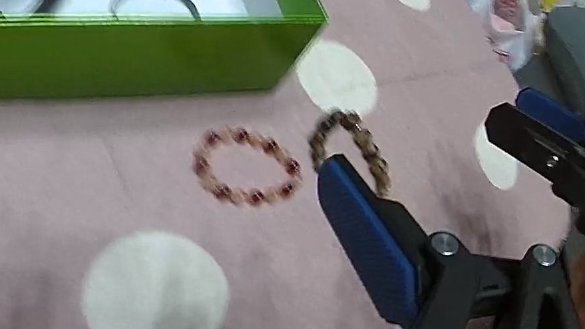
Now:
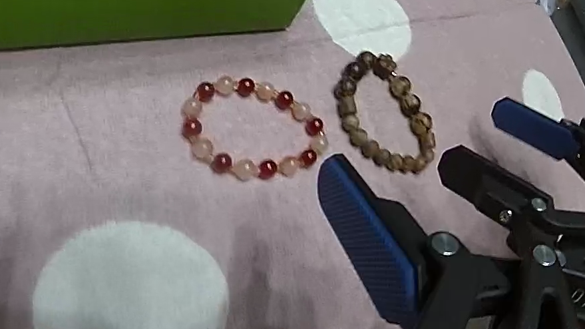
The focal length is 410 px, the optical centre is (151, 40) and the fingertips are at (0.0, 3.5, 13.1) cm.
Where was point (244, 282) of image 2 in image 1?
[240, 281]
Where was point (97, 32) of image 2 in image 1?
[127, 89]
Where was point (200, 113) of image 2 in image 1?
[207, 154]
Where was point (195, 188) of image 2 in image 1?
[203, 210]
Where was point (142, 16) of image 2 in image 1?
[167, 80]
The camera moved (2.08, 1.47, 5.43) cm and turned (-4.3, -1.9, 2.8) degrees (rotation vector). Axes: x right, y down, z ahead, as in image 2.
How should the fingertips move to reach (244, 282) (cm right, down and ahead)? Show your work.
Same point in image 1: (240, 281)
Lens distortion: too large to triangulate
Depth by eye ≈ 13.3 cm
Right of the camera ≈ 3.6 cm
Down from the camera ≈ 9.2 cm
Offset = (right, down, depth) - fingertips = (3.6, 9.2, 13.3) - (0.0, 3.5, 13.1) = (3.6, 5.7, 0.2) cm
Would closing now pinch that exact spot? no
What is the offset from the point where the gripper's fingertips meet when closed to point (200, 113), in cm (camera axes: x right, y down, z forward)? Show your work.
Same point in image 1: (207, 154)
Lens distortion: small
Corrected for the turn = (207, 154) rotated by (4.3, 1.9, -2.8) degrees = (225, 119)
Disparity in x = 225 - 200 = 25 px
Pixels from centre = 225 - 151 = 74 px
Depth = (focal length * move right - pixels from centre * move ahead) / disparity = (410 * 2.08 - 74 * 5.43) / 25 = (852.8 - 401.82) / 25 = 450.98 / 25 = 18.0 cm
Right of the camera = (x - centre x) * depth / focal length = (200 - 151) * 18.0 / 410 = 2.2 cm
Down from the camera = (y - centre y) * depth / focal length = (113 - 40) * 18.0 / 410 = 3.2 cm
Offset = (right, down, depth) - fingertips = (2.2, 3.2, 18.0) - (0.0, 3.5, 13.1) = (2.2, -0.3, 4.9) cm
Would closing now pinch that exact spot? no
